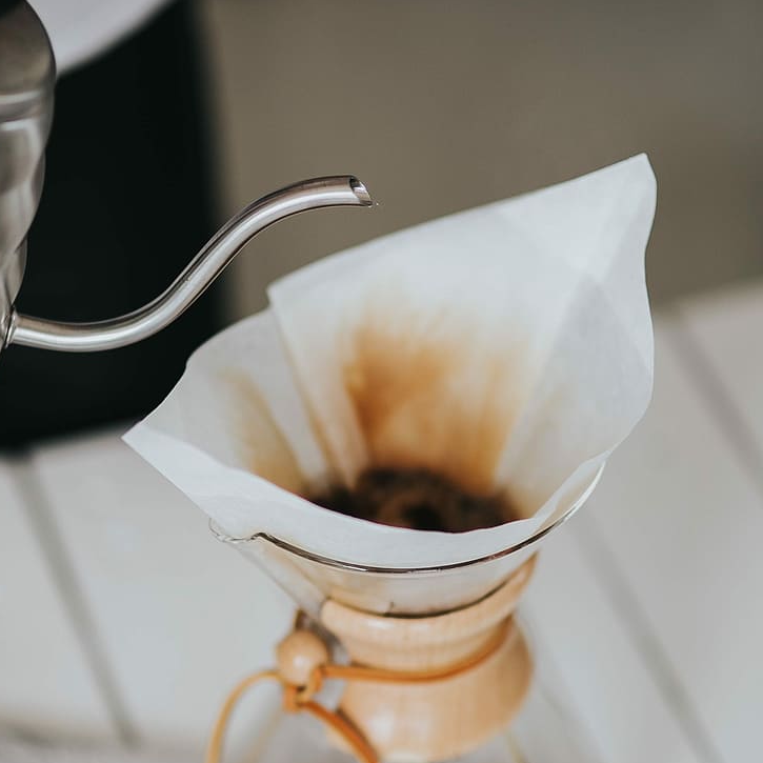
Operator: Let me know the depth of the white paper coffee filter. Answer in centimetres. A rough figure will do.
Robot: The depth is 87cm.
Operator: From the white paper coffee filter at (428, 376), how far is the spot at pixel (608, 684), in centimetres? A rough figure will do.
Robot: Looks like 19cm.
Operator: Depth of the spot at pixel (377, 647) from the viewer, in centimetres? A rough figure will do.
Robot: About 81cm from the camera.
Operator: How far is the spot at pixel (21, 643) from where the picture was taken, in centimetres? A rough figure will do.
Robot: Estimated at 101cm.
Operator: Distance of the spot at pixel (341, 441) from the lens, in centimetres? A rough figure will do.
Robot: 88cm.
